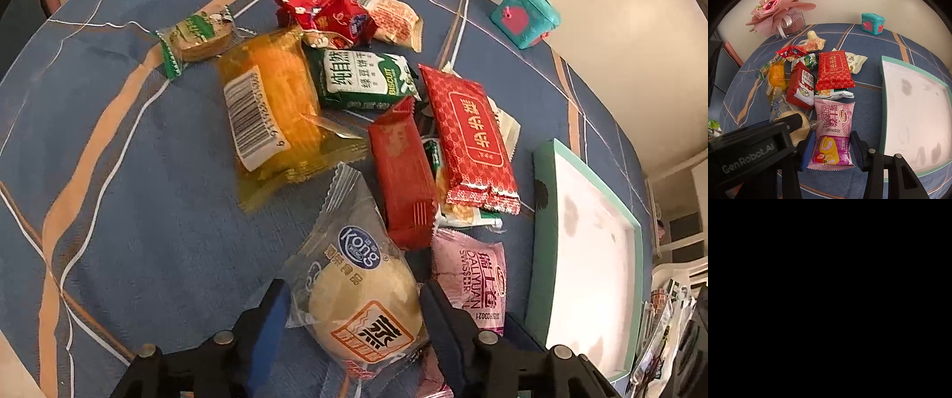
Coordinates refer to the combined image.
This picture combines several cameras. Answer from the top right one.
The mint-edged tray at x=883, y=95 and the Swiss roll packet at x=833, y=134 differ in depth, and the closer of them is the Swiss roll packet.
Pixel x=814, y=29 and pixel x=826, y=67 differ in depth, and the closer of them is pixel x=826, y=67.
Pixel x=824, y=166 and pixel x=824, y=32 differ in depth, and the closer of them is pixel x=824, y=166.
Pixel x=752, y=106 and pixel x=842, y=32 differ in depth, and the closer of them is pixel x=752, y=106.
